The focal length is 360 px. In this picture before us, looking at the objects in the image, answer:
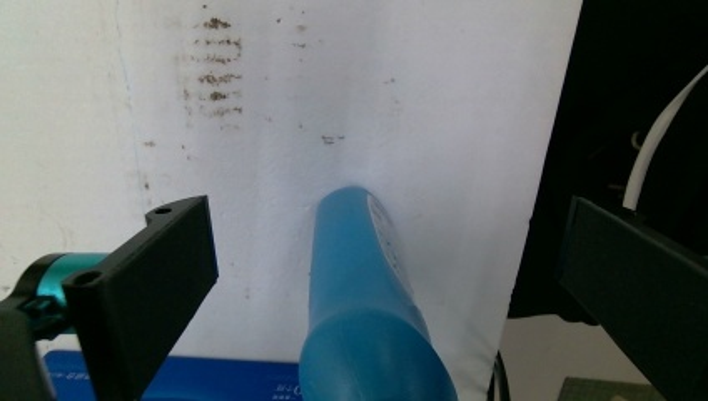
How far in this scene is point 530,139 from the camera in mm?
266

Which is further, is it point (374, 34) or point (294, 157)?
point (294, 157)

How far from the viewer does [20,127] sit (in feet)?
0.82

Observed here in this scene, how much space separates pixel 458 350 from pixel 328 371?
242 mm

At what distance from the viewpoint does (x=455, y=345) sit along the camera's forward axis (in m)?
0.32

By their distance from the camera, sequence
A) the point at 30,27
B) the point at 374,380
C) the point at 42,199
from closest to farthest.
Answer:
the point at 374,380
the point at 30,27
the point at 42,199

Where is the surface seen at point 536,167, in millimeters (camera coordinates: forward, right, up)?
(273, 138, 25)

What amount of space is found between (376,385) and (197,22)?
0.24 metres

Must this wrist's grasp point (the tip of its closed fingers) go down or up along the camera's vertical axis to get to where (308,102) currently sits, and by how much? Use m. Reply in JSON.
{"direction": "up", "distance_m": 0.076}

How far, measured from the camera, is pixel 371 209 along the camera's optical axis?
23.9cm

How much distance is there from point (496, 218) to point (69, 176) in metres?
0.32

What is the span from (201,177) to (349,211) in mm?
119

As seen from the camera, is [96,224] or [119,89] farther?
[96,224]

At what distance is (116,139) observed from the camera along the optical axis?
255mm

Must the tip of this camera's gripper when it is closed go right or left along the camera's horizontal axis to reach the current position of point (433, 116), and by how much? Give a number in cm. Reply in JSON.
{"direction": "right", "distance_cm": 4.7}

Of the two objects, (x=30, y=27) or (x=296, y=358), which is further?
(x=296, y=358)

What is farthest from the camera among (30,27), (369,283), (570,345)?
(570,345)

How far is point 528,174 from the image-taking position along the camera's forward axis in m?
0.27

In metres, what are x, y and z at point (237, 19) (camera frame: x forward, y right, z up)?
(0.237, -0.076, 0.119)

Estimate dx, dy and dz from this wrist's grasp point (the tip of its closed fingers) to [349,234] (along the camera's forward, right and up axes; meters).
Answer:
(0.080, -0.012, -0.011)

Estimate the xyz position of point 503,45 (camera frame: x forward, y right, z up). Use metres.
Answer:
(0.246, 0.102, 0.106)

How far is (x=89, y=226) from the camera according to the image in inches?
10.79

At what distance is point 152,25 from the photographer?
0.23 meters

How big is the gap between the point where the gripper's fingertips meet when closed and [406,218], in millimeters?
171

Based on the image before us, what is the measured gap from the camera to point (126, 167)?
26.1 cm

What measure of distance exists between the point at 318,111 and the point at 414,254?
0.14 metres

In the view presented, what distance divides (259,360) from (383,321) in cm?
23.7
